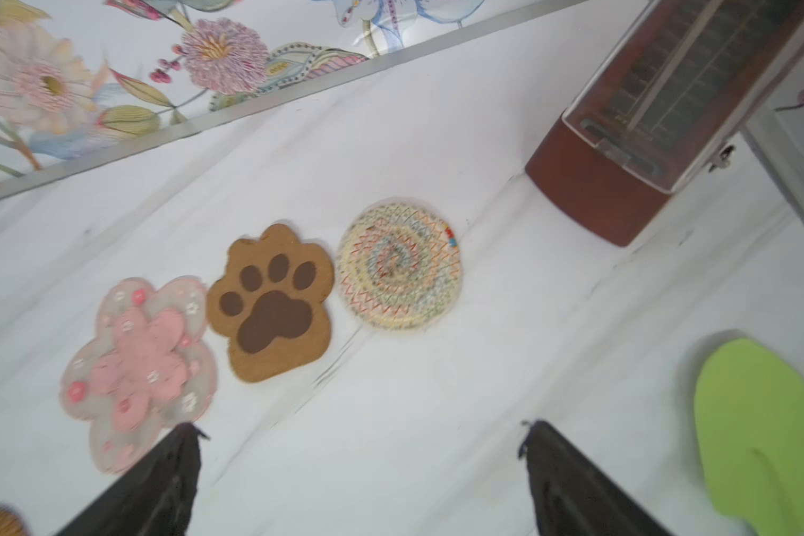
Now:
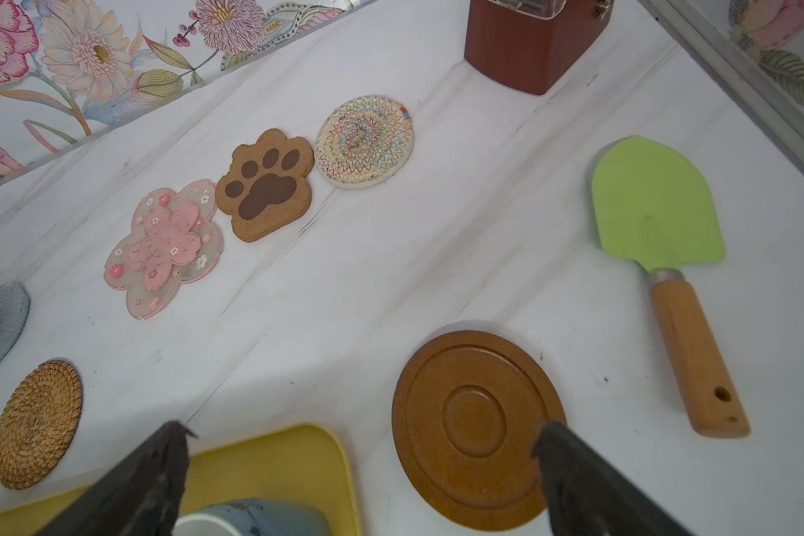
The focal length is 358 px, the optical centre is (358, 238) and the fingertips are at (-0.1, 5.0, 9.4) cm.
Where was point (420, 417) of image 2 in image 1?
out of view
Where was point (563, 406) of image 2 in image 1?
out of view
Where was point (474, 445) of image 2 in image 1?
out of view
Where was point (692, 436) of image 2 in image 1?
out of view
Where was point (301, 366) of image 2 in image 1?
out of view
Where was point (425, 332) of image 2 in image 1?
out of view
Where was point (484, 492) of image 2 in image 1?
out of view
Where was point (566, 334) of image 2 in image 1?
out of view
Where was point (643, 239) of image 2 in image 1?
[757, 491]
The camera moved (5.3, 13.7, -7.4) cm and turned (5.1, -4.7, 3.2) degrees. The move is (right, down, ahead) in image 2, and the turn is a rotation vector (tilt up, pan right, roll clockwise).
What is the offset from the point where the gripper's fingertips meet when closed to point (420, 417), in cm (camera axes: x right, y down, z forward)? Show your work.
In image 1: out of view, so can't triangulate
Depth ~ 24.3 cm
Right of the camera ~ 4.3 cm
Down from the camera ~ 11.4 cm
Offset = (right, down, depth) - fingertips = (4.3, 11.4, 24.3) - (-0.1, 5.0, 9.4) = (4.4, 6.4, 14.9) cm
Would closing now pinch that exact spot? no
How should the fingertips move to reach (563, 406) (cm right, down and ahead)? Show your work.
In image 1: out of view, so can't triangulate
Depth ~ 22.9 cm
Right of the camera ~ 13.2 cm
Down from the camera ~ 10.1 cm
Offset = (right, down, depth) - fingertips = (13.2, 10.1, 22.9) - (-0.1, 5.0, 9.4) = (13.3, 5.1, 13.5) cm
Would closing now pinch that exact spot? no
